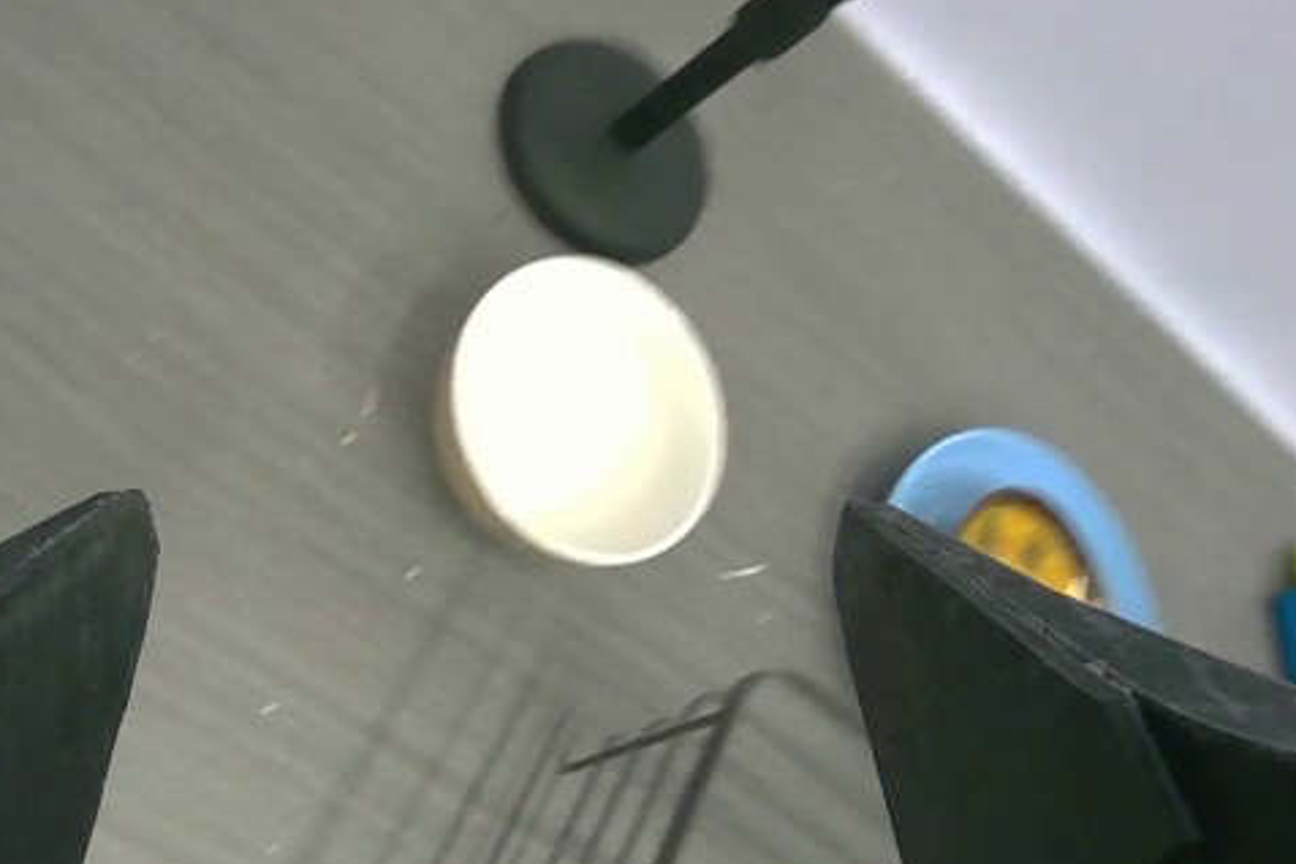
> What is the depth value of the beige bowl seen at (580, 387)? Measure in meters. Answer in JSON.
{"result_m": 0.470}
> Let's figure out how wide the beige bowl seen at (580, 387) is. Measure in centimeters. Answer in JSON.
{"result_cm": 11.3}
